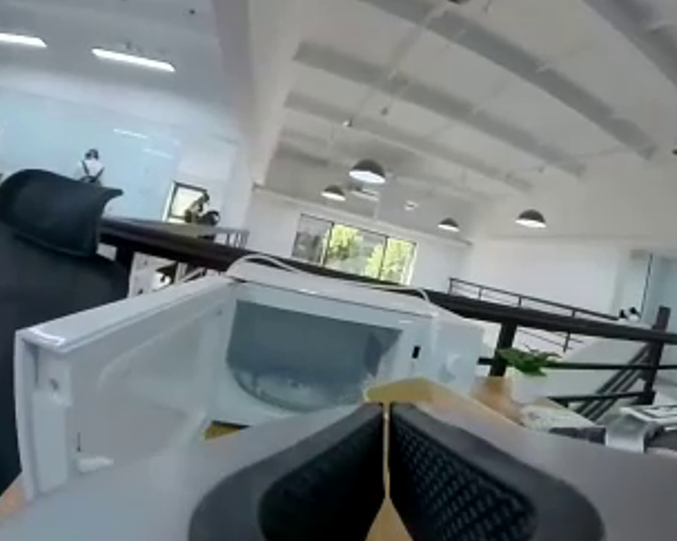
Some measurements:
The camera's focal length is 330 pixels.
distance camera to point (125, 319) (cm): 22
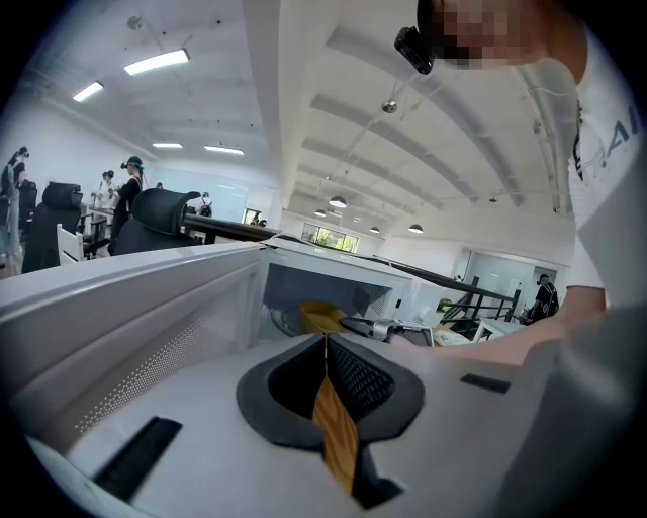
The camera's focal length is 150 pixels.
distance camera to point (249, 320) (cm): 25
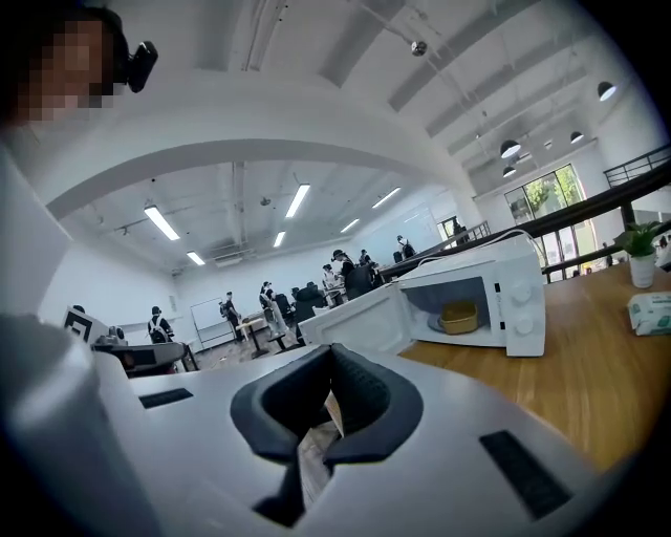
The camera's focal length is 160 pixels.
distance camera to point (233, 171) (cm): 231
